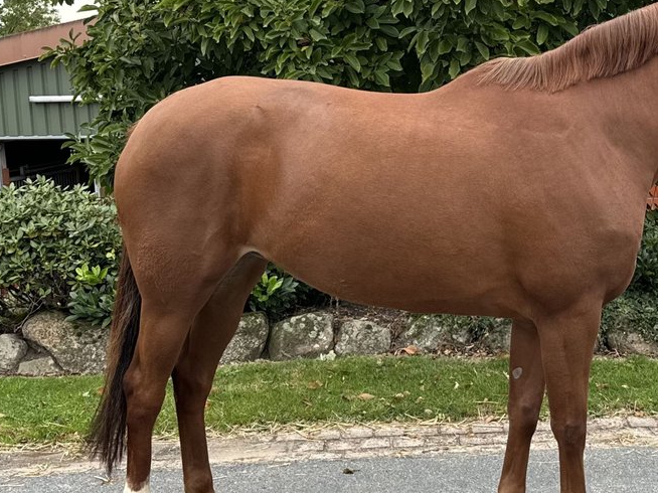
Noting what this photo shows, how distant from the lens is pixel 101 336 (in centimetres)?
647

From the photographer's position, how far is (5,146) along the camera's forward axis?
12.4 meters

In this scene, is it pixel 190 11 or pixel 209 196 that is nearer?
pixel 209 196

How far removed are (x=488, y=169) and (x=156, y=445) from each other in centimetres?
272

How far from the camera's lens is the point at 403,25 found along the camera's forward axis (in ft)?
19.6

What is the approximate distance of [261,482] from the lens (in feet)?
13.5

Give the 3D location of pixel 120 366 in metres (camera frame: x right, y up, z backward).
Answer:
(-0.89, -0.51, -3.55)

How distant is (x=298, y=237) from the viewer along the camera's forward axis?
124 inches

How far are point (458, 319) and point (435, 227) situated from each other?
355 centimetres

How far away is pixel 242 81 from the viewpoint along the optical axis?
3.40 m

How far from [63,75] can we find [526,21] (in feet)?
26.6

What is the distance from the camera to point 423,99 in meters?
3.24

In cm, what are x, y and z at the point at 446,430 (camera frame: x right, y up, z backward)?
(69, -107, -473)

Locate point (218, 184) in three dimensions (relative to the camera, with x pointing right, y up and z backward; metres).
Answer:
(-0.42, 0.24, -3.22)

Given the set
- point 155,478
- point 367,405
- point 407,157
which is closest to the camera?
point 407,157

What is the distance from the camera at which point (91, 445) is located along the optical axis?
11.9 ft

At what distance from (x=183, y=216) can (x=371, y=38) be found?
310cm

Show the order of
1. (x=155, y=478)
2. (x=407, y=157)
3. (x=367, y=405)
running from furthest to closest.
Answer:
(x=367, y=405) → (x=155, y=478) → (x=407, y=157)

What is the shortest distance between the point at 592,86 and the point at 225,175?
1.45 m

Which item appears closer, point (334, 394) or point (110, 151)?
point (334, 394)

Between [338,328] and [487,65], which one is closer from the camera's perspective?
[487,65]

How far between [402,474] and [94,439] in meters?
1.51

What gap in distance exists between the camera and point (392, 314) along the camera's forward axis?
676 centimetres
